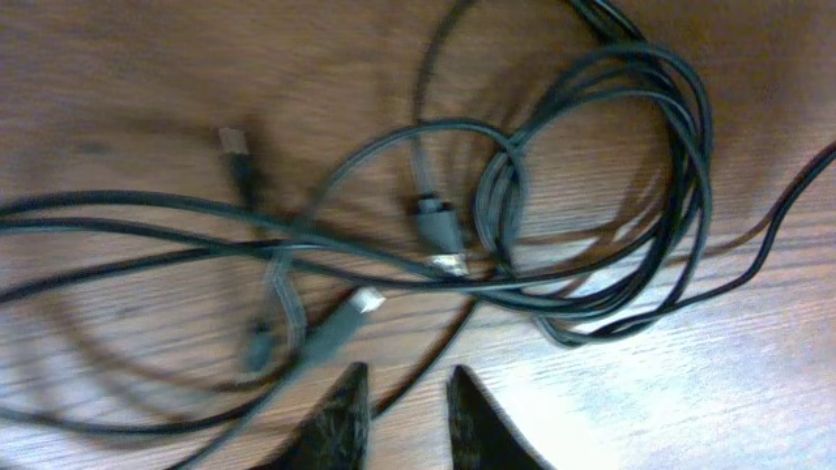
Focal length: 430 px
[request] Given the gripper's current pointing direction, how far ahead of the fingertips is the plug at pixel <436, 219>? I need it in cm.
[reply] Roughly 6.8 cm ahead of the tips.
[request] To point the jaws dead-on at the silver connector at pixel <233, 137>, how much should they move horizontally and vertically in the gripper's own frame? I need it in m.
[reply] The gripper should go 0.057 m left and 0.042 m up.
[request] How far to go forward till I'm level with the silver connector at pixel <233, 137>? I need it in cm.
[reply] Around 6.1 cm forward.
